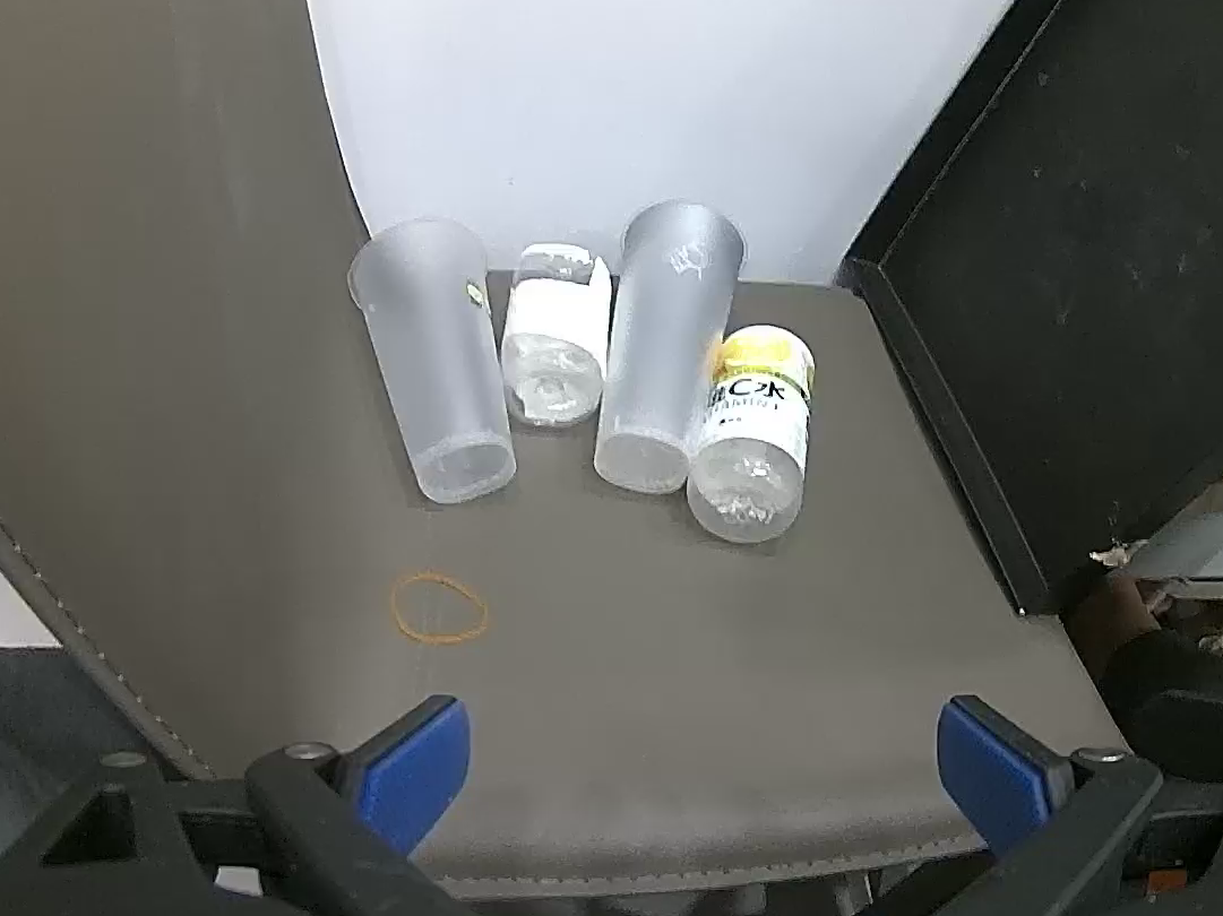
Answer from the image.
- From this photo, how wide is the yellow-labelled bottle at pixel (756, 432)? Tell me briefly.
- Roughly 5.8 cm.
- depth of the black tray at pixel (1169, 251)
Tell me briefly.
- About 43.0 cm.
- Range to the grey leather chair seat at pixel (716, 658)? Tell me briefly.
- The grey leather chair seat at pixel (716, 658) sits about 41.7 cm away.
